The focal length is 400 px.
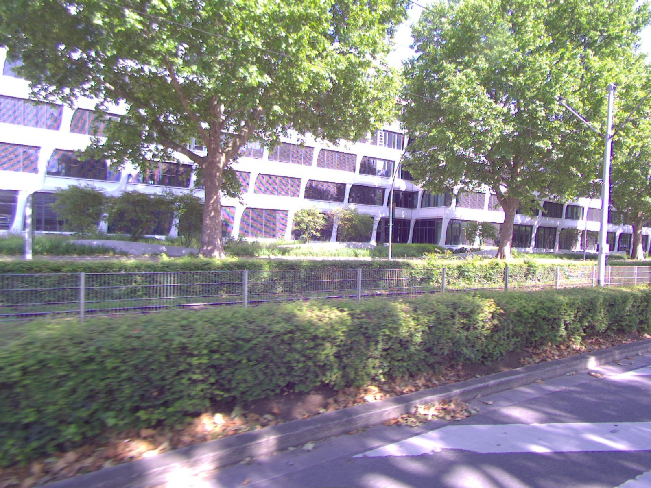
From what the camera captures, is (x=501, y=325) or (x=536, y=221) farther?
(x=536, y=221)

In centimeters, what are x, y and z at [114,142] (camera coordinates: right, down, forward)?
(-1073, -496, 2080)

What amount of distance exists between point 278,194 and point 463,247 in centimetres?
2167

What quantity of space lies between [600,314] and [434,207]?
4337cm

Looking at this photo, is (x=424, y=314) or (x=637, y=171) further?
(x=637, y=171)

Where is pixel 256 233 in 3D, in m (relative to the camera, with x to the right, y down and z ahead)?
(-6.41, -0.98, 37.50)

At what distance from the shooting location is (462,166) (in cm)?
2809

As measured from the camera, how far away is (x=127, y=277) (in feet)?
30.9

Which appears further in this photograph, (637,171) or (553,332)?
(637,171)

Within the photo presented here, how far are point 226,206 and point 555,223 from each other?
4748 centimetres

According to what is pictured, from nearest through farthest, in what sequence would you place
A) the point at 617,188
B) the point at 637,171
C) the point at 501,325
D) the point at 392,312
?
the point at 392,312 → the point at 501,325 → the point at 637,171 → the point at 617,188

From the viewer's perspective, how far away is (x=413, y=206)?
51.4 metres

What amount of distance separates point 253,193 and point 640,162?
39.5 meters

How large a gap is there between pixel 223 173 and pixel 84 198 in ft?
32.1

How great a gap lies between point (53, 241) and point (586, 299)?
24440 mm

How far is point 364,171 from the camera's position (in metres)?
48.8

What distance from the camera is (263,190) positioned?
4255cm

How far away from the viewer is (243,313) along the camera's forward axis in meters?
7.51

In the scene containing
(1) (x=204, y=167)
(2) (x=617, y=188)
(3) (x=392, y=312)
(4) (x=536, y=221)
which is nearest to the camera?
(3) (x=392, y=312)

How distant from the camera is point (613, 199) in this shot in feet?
148

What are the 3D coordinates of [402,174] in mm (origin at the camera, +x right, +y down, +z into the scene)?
(10001, -8655, 51660)

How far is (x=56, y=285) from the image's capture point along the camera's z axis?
8539 mm

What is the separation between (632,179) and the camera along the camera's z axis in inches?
1555
